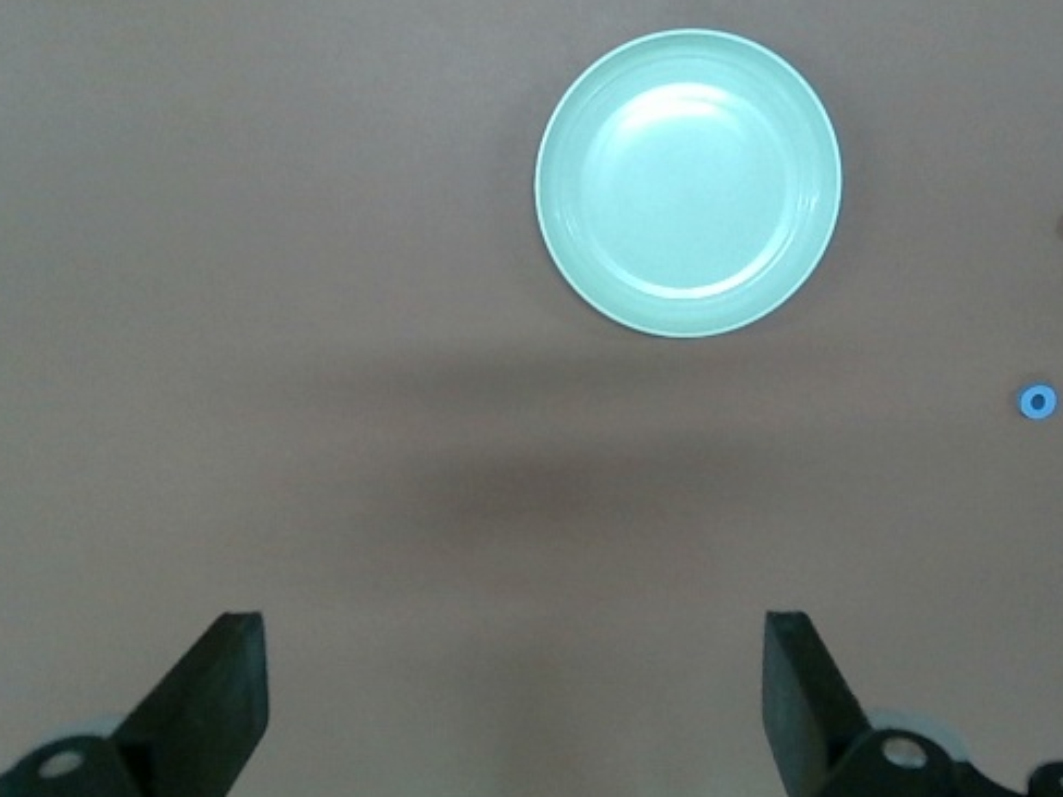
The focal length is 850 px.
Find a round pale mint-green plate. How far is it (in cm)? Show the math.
Location: (687, 166)
Opposite edges: (688, 29), (688, 336)
Size in pixels = 336 − 29 = 307 px
Real size ≈ 19.7 cm
Depth = focal length × real size / size in pixels = 850 × 19.7 / 307 = 54.5 cm
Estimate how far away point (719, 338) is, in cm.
58.7
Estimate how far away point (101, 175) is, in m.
0.57
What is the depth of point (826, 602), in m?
0.62
